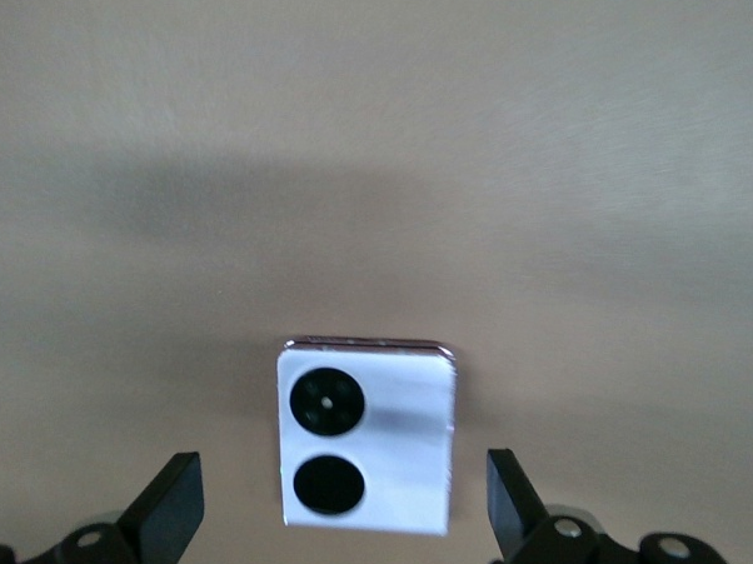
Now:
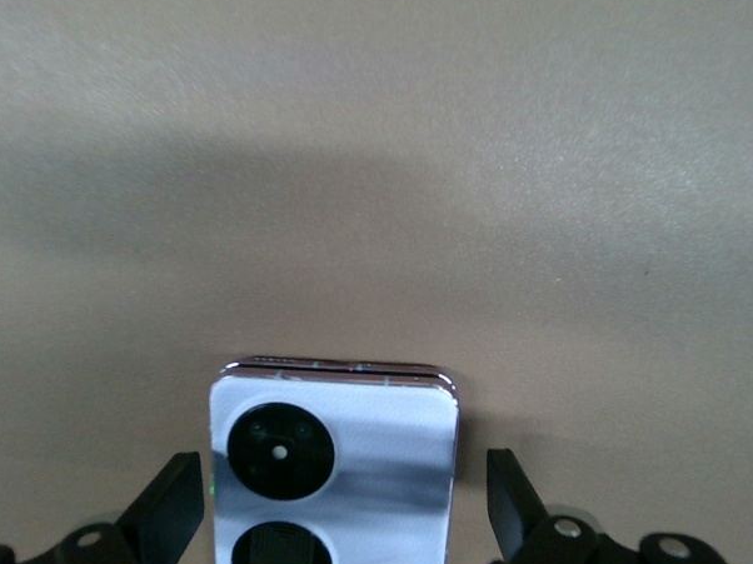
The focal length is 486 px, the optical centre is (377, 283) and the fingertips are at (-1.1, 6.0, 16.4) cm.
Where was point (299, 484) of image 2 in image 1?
[340, 426]
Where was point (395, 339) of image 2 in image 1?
[408, 320]
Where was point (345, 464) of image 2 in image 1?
[373, 412]
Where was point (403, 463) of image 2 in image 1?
[415, 412]
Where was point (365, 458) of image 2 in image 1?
[388, 408]
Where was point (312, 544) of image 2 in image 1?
[350, 470]
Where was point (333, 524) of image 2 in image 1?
[365, 457]
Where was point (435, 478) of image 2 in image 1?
[441, 422]
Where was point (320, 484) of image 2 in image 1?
[356, 426]
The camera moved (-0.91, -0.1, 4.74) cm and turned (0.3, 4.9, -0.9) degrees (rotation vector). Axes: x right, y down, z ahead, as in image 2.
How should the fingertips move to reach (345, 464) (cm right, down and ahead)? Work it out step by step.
Match in image 1: (373, 412)
Lens distortion: small
With the camera's turn undone = (373, 412) rotated by (-0.3, -4.9, 0.9) degrees = (329, 415)
Disparity in y = 415 - 464 = -49 px
Pixels from centre = 415 - 283 = 132 px
Depth = (focal length * move down - pixels from centre * move ahead) / disparity = (486 * (-0.1) - 132 * 4.74) / (-49) = (-48.6 - 625.68) / (-49) = -674.28 / (-49) = 13.8 cm
Right of the camera = (x - centre x) * depth / focal length = (345 - 377) * 13.8 / 486 = -0.9 cm
Down from the camera = (y - centre y) * depth / focal length = (464 - 283) * 13.8 / 486 = 5.1 cm
Offset = (right, down, depth) - fingertips = (-0.9, 5.1, 13.8) - (-1.1, 6.0, 16.4) = (0.2, -0.9, -2.6) cm
Would closing now pinch that exact spot? maybe
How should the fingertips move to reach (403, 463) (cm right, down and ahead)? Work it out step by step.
Match in image 1: (415, 412)
Lens distortion: small
With the camera's turn undone = (415, 412) rotated by (-0.3, -4.9, 0.9) degrees = (371, 415)
Disparity in y = 415 - 463 = -48 px
Pixels from centre = 415 - 283 = 132 px
Depth = (focal length * move down - pixels from centre * move ahead) / disparity = (486 * (-0.1) - 132 * 4.74) / (-48) = (-48.6 - 625.68) / (-48) = -674.28 / (-48) = 14.0 cm
Right of the camera = (x - centre x) * depth / focal length = (403 - 377) * 14.0 / 486 = 0.7 cm
Down from the camera = (y - centre y) * depth / focal length = (463 - 283) * 14.0 / 486 = 5.2 cm
Offset = (right, down, depth) - fingertips = (0.7, 5.2, 14.0) - (-1.1, 6.0, 16.4) = (1.8, -0.8, -2.4) cm
Would closing now pinch that exact spot? yes
